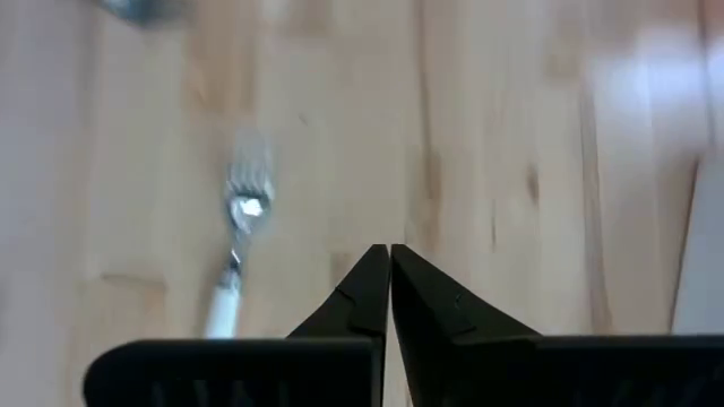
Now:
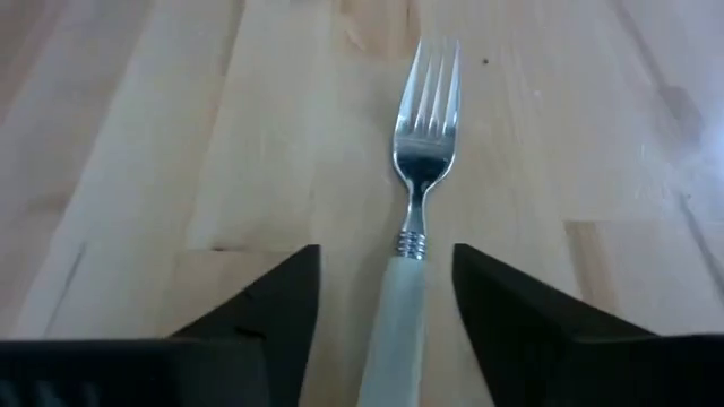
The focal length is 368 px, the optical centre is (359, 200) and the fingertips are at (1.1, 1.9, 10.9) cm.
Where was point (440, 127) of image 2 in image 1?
[258, 189]
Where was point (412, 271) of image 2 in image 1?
[227, 299]
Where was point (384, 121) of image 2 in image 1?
[219, 172]
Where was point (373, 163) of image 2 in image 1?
[211, 206]
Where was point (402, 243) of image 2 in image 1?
[223, 278]
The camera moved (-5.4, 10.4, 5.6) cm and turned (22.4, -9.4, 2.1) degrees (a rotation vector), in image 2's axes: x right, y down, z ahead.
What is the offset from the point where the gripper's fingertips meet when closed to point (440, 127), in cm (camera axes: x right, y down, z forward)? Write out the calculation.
In image 1: (258, 189)
Lens distortion: small
With the camera's turn undone = (258, 189) rotated by (-22.4, 9.4, -2.1) degrees = (319, 340)
Disparity in y = 340 − 127 = 213 px
Pixels from centre = 340 − 200 = 140 px
Depth = (focal length × move down − pixels from centre × move ahead) / disparity = (368 × 10.4 − 140 × 5.6) / 213 = (3827.2 − 784) / 213 = 3043.2 / 213 = 14.3 cm
Right of the camera = (x − centre x) × depth / focal length = (440 − 359) × 14.3 / 368 = 3.1 cm
Down from the camera = (y − centre y) × depth / focal length = (127 − 200) × 14.3 / 368 = -2.8 cm
Offset = (right, down, depth) − fingertips = (3.1, -2.8, 14.3) − (1.1, 1.9, 10.9) = (2.0, -4.7, 3.4) cm
If I closed now, would that point be between the fingertips? no
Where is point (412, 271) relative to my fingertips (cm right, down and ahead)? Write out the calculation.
In image 1: (227, 299)
Lens distortion: small
With the camera's turn undone = (227, 299) rotated by (-22.4, 9.4, -2.1) degrees = (280, 477)
Disparity in y = 477 − 271 = 206 px
Pixels from centre = 477 − 200 = 277 px
Depth = (focal length × move down − pixels from centre × move ahead) / disparity = (368 × 10.4 − 277 × 5.6) / 206 = (3827.2 − 1551.2) / 206 = 2276 / 206 = 11.0 cm
Right of the camera = (x − centre x) × depth / focal length = (412 − 359) × 11.0 / 368 = 1.6 cm
Down from the camera = (y − centre y) × depth / focal length = (271 − 200) × 11.0 / 368 = 2.1 cm
Offset = (right, down, depth) − fingertips = (1.6, 2.1, 11.0) − (1.1, 1.9, 10.9) = (0.5, 0.2, 0.1) cm
If I closed now, would that point be between the fingertips? yes
